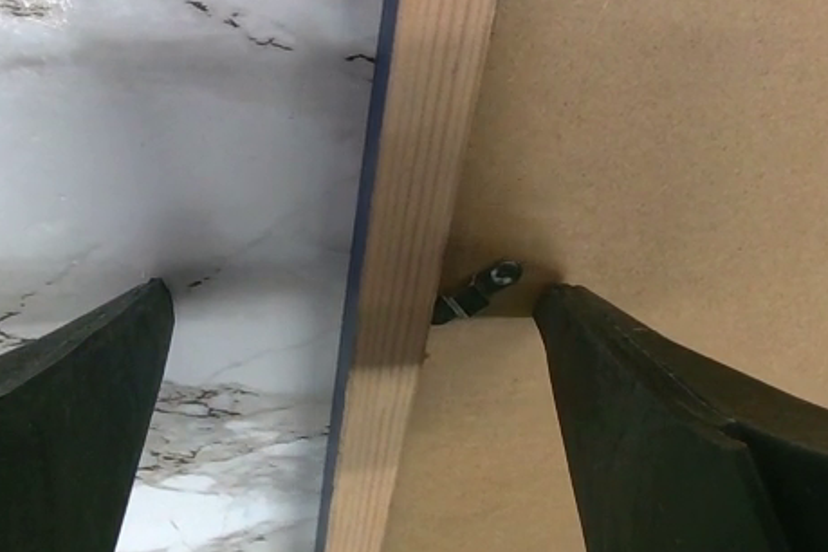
What's the fingertip-to-target distance if the target is the small metal turn clip at <478, 287>?
2.5 cm
